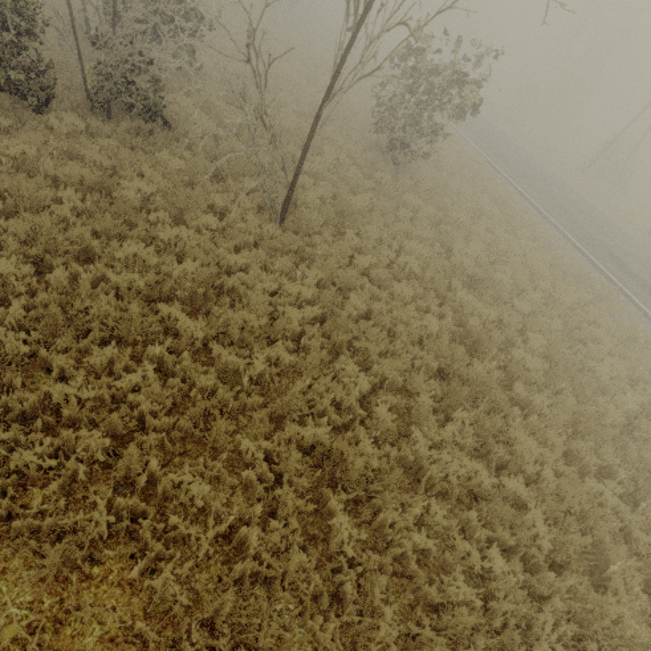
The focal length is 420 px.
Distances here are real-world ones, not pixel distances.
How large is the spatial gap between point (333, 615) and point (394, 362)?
4020mm

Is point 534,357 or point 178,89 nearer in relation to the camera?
point 534,357

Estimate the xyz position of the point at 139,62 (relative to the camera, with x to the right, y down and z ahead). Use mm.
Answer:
(-4559, -6434, 10132)

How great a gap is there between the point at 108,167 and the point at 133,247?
346cm

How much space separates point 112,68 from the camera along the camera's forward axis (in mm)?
9863

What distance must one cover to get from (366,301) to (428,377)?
6.67ft

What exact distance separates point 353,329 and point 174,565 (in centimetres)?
480

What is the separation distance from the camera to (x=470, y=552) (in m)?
6.08

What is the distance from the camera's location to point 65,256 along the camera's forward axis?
6.71 meters

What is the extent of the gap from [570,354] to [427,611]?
857 centimetres

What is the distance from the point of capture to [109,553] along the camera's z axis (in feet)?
13.5

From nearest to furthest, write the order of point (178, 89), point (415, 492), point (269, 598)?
point (269, 598) < point (415, 492) < point (178, 89)

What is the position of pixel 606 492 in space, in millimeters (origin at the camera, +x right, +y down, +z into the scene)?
(4664, 2778, 7298)

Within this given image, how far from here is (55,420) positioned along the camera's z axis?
4.93m

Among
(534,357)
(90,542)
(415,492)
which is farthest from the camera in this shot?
(534,357)

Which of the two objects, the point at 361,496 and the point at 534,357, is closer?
the point at 361,496

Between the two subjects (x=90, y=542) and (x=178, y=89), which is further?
(x=178, y=89)

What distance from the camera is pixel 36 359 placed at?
5561mm

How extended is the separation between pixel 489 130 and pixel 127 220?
99.7ft

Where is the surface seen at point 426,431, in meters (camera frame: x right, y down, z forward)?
(1.64, 1.74, 7.06)

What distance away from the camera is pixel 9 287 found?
19.1 ft

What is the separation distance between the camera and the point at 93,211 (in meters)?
7.92
